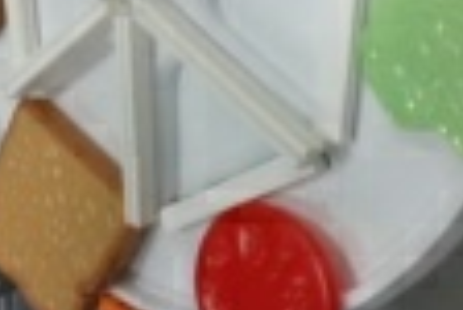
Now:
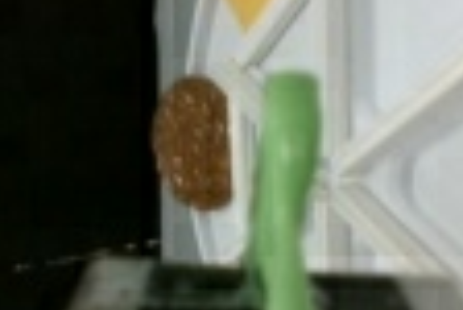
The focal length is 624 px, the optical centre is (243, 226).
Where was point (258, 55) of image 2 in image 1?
out of view
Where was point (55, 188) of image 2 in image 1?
out of view
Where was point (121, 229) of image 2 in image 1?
out of view
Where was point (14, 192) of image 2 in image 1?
out of view
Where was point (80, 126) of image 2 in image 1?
out of view
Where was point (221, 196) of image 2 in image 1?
out of view
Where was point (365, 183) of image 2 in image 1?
out of view
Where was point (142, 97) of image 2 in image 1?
out of view
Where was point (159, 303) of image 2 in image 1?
moved
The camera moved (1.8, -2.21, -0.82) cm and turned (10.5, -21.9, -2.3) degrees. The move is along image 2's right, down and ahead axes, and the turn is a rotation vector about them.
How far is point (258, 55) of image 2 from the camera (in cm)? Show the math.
In image 1: out of view, so can't triangulate
Estimated depth ~ 28.6 cm
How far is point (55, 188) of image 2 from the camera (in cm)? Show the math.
In image 1: out of view, so can't triangulate
Estimated depth ~ 65.5 cm
